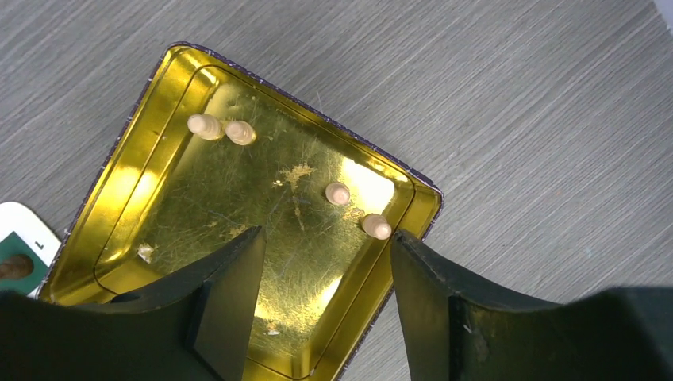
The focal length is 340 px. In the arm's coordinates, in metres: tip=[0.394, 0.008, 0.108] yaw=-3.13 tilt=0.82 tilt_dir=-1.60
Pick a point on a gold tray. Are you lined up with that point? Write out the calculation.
Gold tray: at (186, 188)
Going straight down, the gripper lands at: (321, 213)
Gap right in the picture ≈ -0.091 m
Gap up in the picture ≈ 0.018 m
Picture right, in the arm's axes = (cos(yaw), sin(yaw)) = (cos(-3.13), sin(-3.13)) = (-1.000, -0.012)
Picture up, in the arm's axes = (-sin(yaw), cos(yaw)) = (0.012, -1.000)
Move = gap right · picture right + gap up · picture up = -0.091 · (-1.000, -0.012) + 0.018 · (0.012, -1.000) = (0.091, -0.017) m
Target = tip + move = (0.394, 0.008) + (0.091, -0.017) = (0.485, -0.009) m
Length of the move = √(0.091² + (-0.017)²) = 0.093 m
Lined up (within 0.02 m)? 0.093 ≥ 0.02, so no
